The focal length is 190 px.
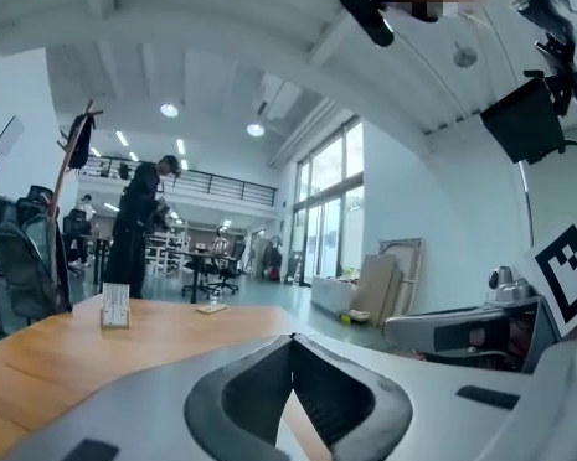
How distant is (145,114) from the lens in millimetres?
4206

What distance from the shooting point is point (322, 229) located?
465.4 centimetres

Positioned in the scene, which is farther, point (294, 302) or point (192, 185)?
point (192, 185)

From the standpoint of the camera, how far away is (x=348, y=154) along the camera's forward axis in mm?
4131

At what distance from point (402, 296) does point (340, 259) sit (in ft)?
5.836

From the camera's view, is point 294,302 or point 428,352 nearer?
point 428,352

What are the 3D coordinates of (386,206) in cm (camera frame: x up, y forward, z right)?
(40.0, 280.6, 156.4)

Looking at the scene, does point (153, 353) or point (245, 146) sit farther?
point (245, 146)

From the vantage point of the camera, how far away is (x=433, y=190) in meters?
2.142

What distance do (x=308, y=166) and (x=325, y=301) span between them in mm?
4215

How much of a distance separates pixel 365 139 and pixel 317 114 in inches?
61.56

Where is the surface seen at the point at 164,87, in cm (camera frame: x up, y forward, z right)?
(374.3, 369.4, -316.6)

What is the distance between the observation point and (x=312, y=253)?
485.4 cm

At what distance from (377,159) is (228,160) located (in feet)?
14.862

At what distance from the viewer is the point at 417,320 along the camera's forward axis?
12.5cm

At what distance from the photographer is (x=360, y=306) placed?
100.33 inches

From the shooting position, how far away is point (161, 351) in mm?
390

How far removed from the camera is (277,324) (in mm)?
761

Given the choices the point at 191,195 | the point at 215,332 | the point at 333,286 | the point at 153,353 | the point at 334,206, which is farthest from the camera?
the point at 191,195

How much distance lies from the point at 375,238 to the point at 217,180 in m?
5.048

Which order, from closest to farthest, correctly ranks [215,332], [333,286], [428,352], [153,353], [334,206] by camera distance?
[428,352], [153,353], [215,332], [333,286], [334,206]

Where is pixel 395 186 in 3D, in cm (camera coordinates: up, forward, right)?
(70.9, 270.2, 167.0)

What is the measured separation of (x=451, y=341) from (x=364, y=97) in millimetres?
2233
